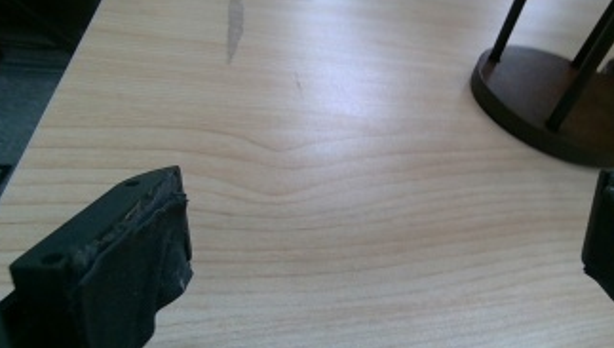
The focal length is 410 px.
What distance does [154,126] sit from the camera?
178 mm

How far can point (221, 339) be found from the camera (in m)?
0.12

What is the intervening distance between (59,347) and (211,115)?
0.14 meters

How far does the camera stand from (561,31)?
13.26 inches

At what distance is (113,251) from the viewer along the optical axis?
66 mm

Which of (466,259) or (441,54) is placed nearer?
(466,259)

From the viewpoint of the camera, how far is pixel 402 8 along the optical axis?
0.32 m

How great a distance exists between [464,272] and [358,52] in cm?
15.6

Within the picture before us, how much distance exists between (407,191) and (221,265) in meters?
0.08

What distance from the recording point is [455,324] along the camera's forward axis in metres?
0.13

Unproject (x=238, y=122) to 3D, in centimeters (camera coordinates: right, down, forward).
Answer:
(-3.0, -2.3, 18.7)

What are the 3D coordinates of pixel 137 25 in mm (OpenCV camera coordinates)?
(-92, -81, 235)

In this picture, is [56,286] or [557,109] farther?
[557,109]

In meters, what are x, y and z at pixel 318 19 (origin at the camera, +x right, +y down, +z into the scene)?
(0.008, -0.103, 0.277)

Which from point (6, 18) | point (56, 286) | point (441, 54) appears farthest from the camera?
point (6, 18)

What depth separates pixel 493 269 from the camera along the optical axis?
0.15 metres

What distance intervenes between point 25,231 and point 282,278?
0.265ft

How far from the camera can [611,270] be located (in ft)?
0.25

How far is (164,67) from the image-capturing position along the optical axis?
211mm

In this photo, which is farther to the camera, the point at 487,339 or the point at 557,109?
the point at 557,109

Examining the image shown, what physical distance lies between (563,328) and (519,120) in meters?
0.11

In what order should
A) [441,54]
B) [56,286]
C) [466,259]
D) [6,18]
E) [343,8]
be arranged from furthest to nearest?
[6,18]
[343,8]
[441,54]
[466,259]
[56,286]

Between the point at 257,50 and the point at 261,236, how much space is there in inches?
5.06
